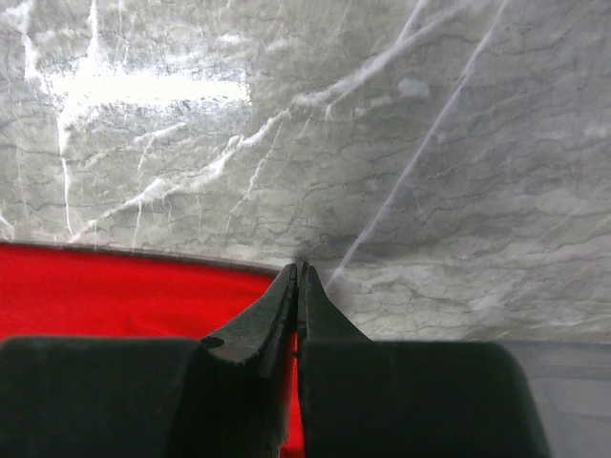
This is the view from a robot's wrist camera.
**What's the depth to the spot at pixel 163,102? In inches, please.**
Roughly 4.3 inches

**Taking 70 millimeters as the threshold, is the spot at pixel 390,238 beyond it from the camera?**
Yep

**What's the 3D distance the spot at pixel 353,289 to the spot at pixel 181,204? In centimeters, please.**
Roughly 7.9 centimeters

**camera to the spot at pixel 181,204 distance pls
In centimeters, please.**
Roughly 13.5 centimeters

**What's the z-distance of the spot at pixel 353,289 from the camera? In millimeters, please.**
Roughly 163 millimeters

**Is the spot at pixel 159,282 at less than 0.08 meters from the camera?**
Nope

